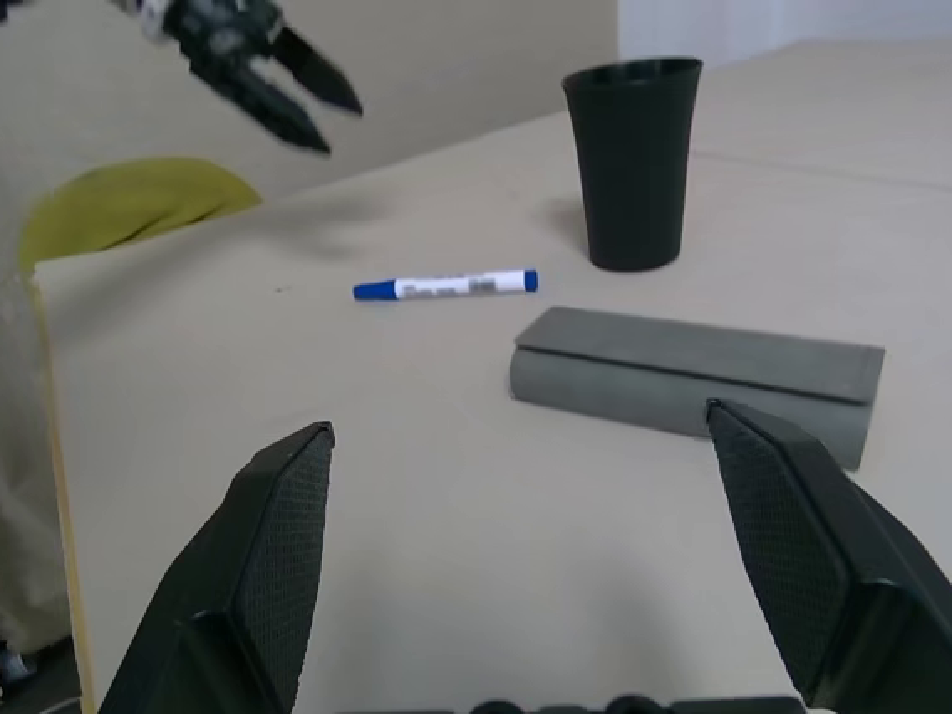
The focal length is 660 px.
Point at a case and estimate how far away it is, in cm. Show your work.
Pixel: (698, 382)
Edges: (519, 337), (871, 410)
Size in pixels = √((871 - 519)² + (410 - 337)²) = 359 px
Physical size ≈ 15.2 cm
Distance from the camera = focal length × physical size / size in pixels = 660 × 15.2 / 359 = 27.9 cm
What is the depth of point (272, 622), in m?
0.091
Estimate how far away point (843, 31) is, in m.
1.027
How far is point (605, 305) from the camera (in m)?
0.396
